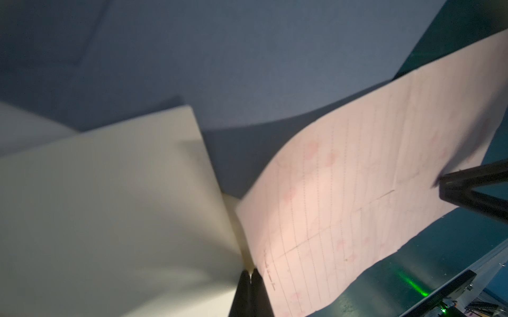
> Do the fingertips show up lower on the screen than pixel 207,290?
no
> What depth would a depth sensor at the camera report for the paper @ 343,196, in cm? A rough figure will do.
10 centimeters
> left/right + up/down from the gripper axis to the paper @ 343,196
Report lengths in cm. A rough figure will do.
5 centimeters right, 3 centimeters up
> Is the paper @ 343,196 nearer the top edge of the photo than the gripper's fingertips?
yes
